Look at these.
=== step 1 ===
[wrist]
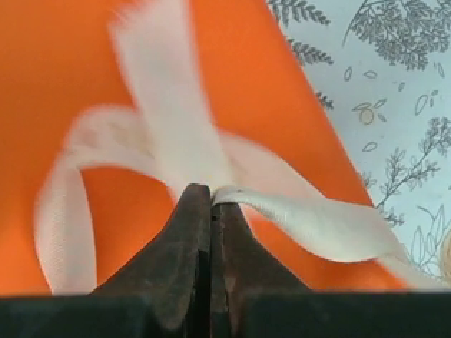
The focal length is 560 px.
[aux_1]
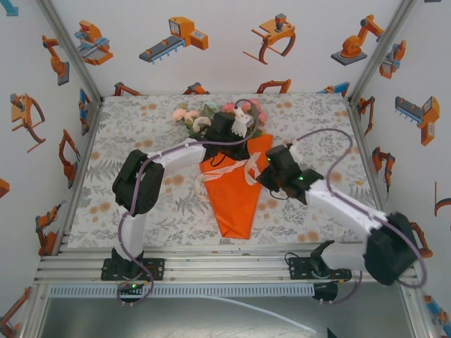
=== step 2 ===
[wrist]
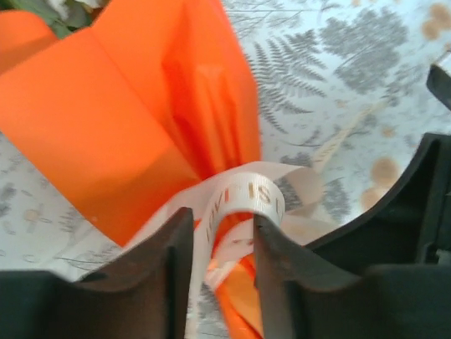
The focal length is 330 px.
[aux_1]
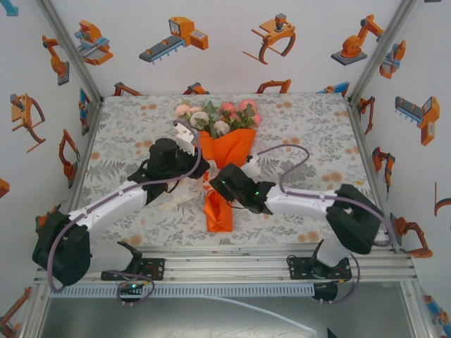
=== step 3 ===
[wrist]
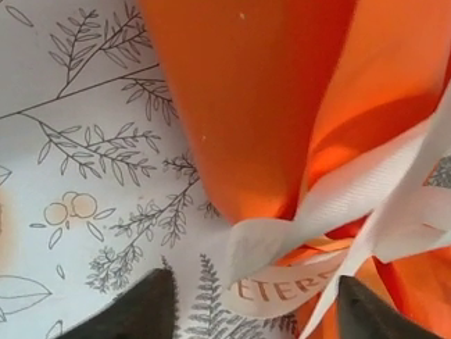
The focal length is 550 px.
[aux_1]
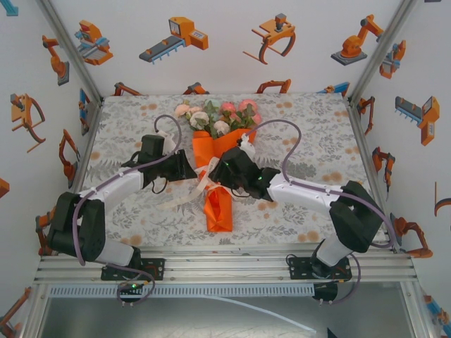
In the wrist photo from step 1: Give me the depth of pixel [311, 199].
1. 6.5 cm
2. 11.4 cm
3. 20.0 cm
3
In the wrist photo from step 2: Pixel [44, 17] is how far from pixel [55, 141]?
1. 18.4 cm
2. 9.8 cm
1
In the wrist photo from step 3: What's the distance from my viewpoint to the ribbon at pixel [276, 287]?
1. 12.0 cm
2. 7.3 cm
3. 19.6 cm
3
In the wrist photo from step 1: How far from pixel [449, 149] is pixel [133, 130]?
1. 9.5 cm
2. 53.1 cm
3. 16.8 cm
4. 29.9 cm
3
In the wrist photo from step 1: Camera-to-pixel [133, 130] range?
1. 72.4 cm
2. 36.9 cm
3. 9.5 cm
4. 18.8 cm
4
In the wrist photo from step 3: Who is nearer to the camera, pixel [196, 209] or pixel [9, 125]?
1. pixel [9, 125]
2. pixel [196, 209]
1
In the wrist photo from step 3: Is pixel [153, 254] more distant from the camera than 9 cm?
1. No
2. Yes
2
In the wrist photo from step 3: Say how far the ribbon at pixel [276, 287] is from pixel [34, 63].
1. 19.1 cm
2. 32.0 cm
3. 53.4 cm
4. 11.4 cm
4
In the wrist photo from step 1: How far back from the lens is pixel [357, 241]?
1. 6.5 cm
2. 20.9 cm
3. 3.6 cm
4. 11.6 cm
2
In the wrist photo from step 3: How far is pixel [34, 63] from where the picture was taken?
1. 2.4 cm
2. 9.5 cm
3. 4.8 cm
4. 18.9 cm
4
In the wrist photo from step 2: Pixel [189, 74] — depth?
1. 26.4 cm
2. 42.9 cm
1
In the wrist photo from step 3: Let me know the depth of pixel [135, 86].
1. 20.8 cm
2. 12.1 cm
1
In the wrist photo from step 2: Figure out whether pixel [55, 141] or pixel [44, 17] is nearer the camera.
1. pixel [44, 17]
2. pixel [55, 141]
2
